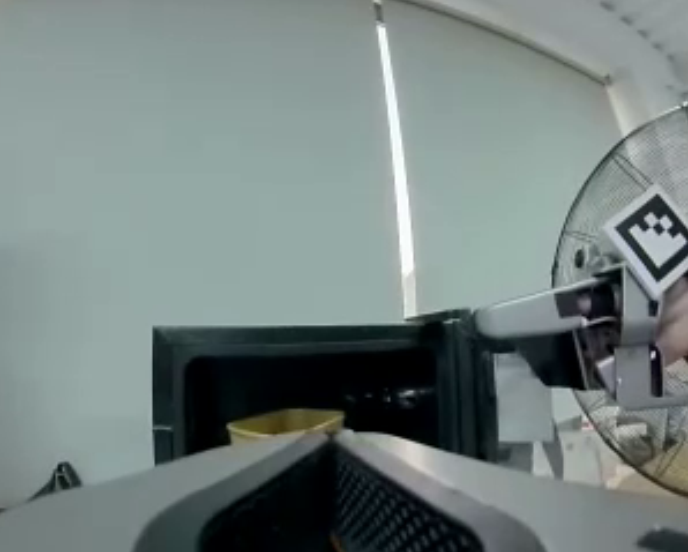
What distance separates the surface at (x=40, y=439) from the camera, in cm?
about 71.2 centimetres
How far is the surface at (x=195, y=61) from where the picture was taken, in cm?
about 103.2 centimetres
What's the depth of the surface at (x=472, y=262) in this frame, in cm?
about 125.4 centimetres
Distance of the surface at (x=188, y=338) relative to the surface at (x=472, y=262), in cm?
about 111.1 centimetres
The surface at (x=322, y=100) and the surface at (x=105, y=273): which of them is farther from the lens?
the surface at (x=322, y=100)
